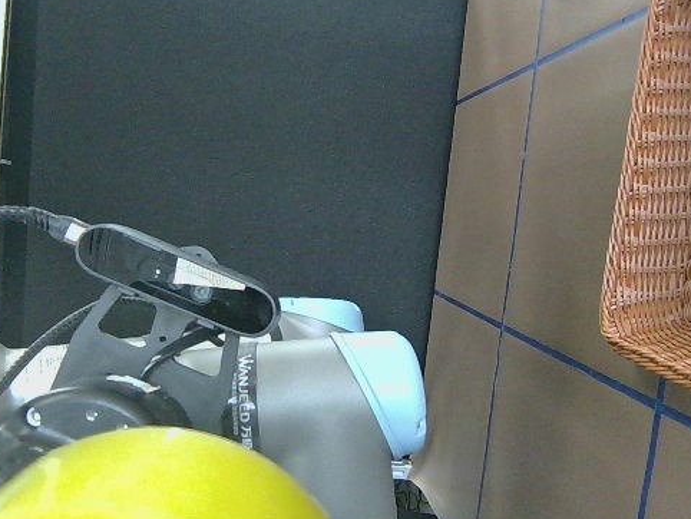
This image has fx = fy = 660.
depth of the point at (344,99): 1.36 m
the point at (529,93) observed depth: 1.01 m
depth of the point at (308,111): 1.35 m
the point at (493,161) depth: 1.14 m
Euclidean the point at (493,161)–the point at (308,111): 0.41 m
